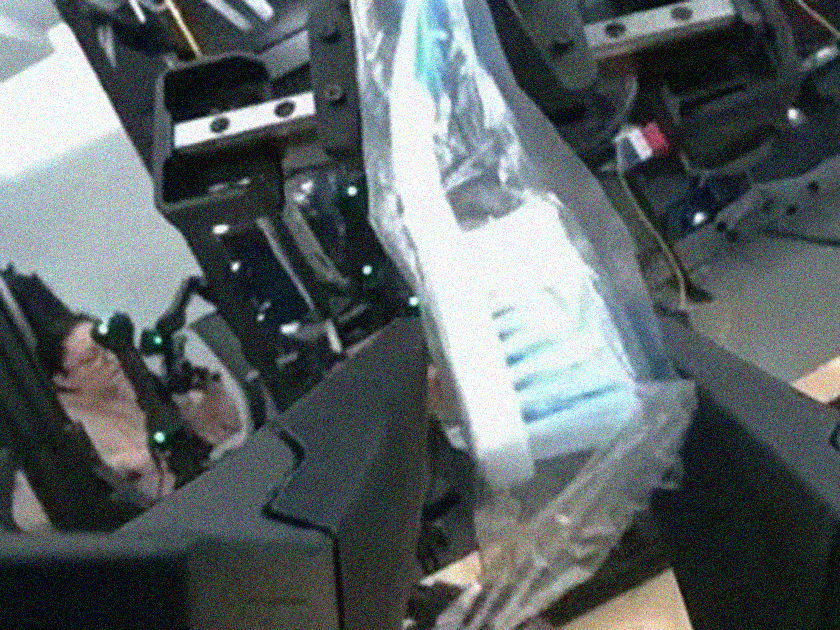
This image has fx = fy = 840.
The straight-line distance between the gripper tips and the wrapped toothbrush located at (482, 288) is 20 millimetres.
